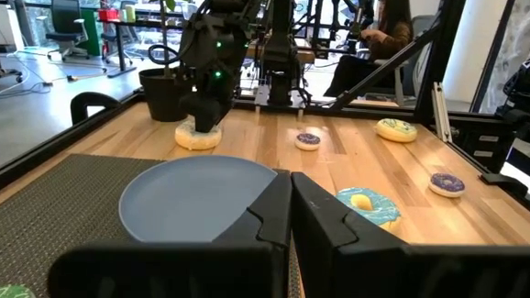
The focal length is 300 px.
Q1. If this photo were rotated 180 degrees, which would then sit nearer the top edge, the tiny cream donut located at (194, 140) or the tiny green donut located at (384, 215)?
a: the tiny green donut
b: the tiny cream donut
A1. a

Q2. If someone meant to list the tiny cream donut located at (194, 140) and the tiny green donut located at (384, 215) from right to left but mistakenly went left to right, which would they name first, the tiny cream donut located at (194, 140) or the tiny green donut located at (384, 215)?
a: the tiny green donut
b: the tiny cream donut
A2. b

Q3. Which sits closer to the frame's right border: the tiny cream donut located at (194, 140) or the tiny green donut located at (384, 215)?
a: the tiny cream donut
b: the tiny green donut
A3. b

